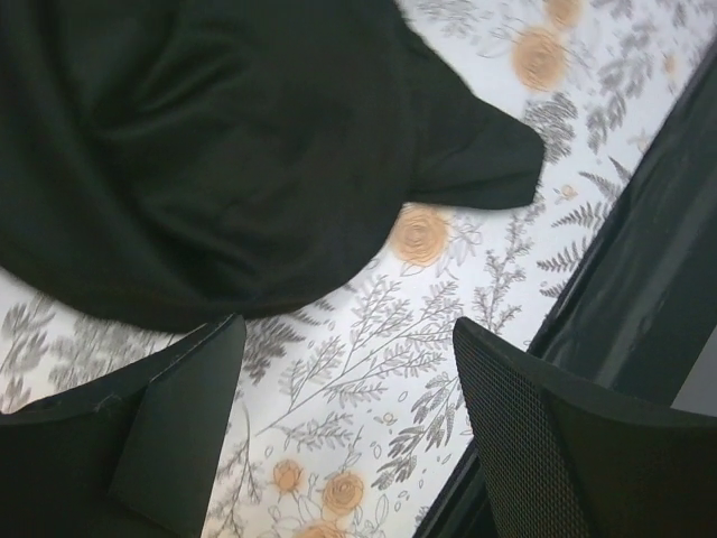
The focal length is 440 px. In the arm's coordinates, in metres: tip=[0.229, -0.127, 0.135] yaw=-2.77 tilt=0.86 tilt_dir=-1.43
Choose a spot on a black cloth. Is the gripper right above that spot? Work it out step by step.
Black cloth: at (213, 157)
Where the gripper would land: (307, 300)
Gap right in the image ≈ -0.045 m
Gap up in the image ≈ 0.068 m
Image right, in the arm's axes = (cos(yaw), sin(yaw)) = (cos(-2.77), sin(-2.77)) = (-0.932, -0.363)
Image up, in the arm's axes = (-sin(yaw), cos(yaw)) = (0.363, -0.932)
Move = gap right · image right + gap up · image up = -0.045 · (-0.932, -0.363) + 0.068 · (0.363, -0.932) = (0.067, -0.047) m
Goal = tip + move = (0.229, -0.127) + (0.067, -0.047) = (0.296, -0.174) m
Length of the move = √(0.067² + (-0.047)²) = 0.082 m
Lined up (within 0.02 m)? 0.082 ≥ 0.02, so no
